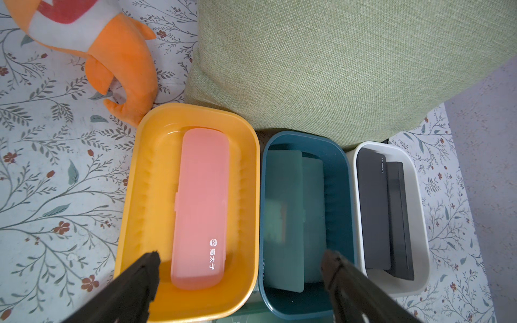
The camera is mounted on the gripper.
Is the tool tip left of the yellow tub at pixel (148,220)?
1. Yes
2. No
2
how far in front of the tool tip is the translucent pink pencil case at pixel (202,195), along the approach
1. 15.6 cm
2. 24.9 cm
1
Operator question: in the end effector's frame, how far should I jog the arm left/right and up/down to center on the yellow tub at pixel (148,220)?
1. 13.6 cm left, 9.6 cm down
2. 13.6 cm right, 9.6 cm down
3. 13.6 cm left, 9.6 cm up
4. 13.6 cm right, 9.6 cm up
1
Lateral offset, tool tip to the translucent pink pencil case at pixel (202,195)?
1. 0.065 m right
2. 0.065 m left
2
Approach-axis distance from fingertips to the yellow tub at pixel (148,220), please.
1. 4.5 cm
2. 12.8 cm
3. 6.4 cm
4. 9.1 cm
2
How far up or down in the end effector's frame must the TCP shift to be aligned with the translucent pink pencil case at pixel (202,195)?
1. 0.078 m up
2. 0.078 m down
2
